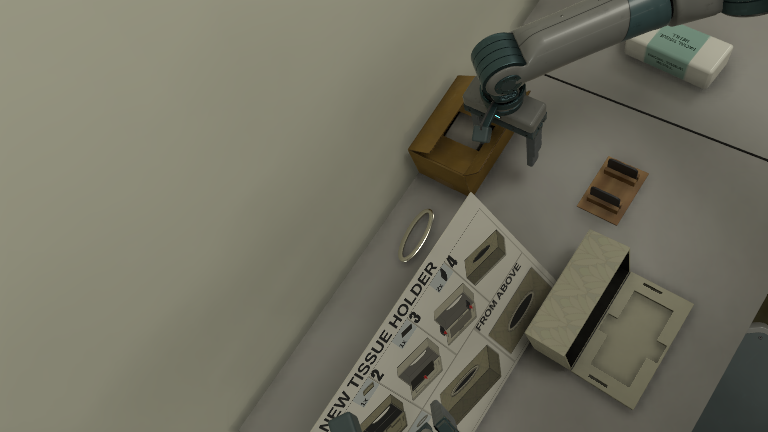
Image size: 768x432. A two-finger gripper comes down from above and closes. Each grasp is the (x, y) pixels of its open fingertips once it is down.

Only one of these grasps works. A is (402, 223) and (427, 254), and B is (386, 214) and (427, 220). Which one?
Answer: A

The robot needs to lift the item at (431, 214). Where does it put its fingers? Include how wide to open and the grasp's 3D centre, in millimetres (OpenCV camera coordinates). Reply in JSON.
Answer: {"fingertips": [[401, 229], [431, 241]], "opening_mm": 69, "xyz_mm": [66, 40, 1147]}

